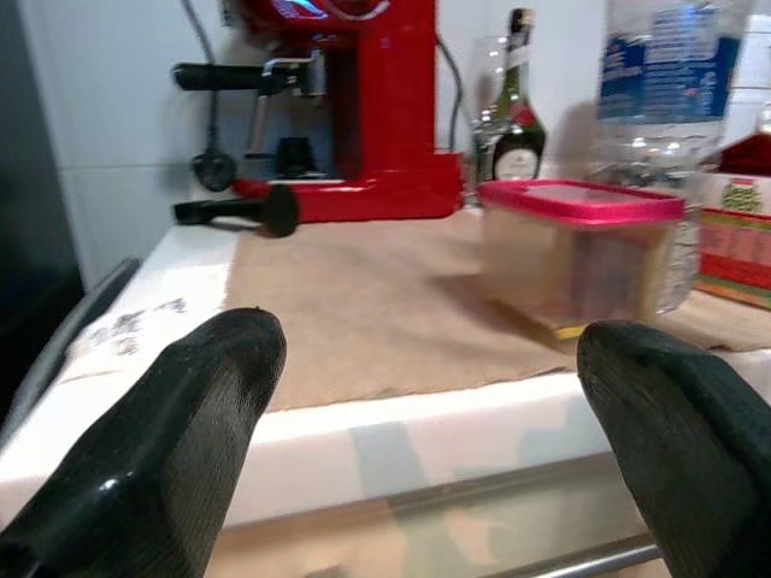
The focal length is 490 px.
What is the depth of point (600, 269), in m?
0.212
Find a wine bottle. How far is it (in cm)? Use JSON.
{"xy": [518, 151], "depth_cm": 63.0}
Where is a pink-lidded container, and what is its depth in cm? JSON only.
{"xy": [576, 252], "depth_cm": 20.5}
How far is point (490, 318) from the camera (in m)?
0.259
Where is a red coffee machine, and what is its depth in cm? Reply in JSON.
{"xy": [376, 42], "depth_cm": 47.6}
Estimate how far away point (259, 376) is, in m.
0.090
